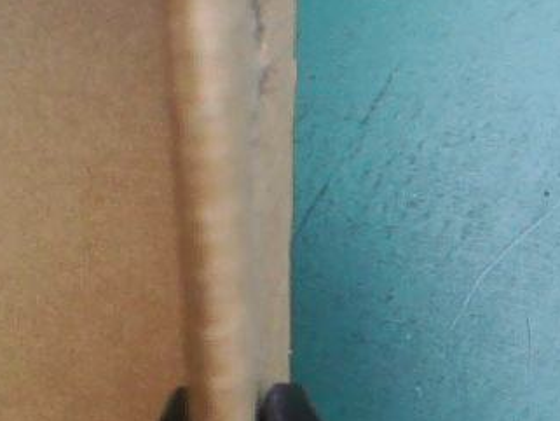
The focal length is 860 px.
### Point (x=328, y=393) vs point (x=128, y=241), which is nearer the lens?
point (x=128, y=241)

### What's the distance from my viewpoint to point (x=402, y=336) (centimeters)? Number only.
35.2

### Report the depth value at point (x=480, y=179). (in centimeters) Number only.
36.2

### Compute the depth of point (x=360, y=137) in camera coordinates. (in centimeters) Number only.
37.4

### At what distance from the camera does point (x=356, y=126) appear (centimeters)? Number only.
37.6

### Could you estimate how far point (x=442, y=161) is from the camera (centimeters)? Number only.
36.6

